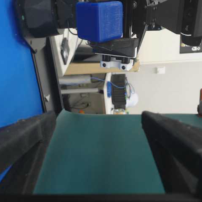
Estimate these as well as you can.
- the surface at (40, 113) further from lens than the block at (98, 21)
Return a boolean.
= True
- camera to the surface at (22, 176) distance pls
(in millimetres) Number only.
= 121
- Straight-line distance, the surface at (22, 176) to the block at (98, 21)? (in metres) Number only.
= 0.200
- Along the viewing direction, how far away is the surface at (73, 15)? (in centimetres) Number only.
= 71.8
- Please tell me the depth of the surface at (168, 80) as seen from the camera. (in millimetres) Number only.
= 3298
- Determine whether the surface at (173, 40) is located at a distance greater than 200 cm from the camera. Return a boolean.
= True
